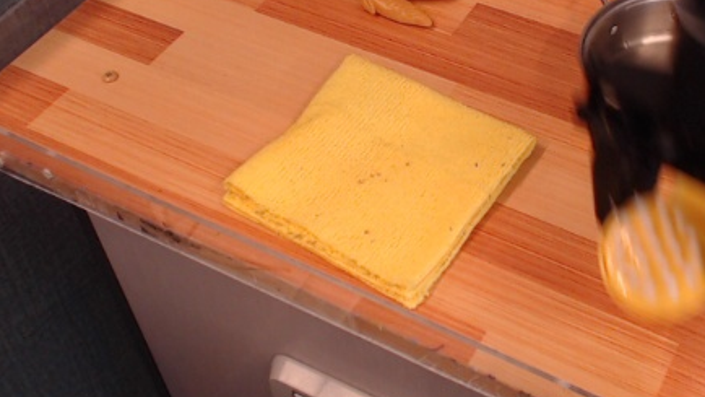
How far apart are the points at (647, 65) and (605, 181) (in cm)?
4.5
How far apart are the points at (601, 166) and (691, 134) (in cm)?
4.5
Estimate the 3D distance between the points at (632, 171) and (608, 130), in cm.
2.4
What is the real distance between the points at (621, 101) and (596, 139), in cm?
1.6
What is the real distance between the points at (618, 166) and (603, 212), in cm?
2.7
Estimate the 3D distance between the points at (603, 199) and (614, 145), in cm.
2.8
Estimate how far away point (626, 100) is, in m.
0.346
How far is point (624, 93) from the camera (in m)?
0.336
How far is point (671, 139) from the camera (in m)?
0.342
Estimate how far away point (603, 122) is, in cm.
34.4
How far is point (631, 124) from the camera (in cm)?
34.5
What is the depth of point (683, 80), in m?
0.312
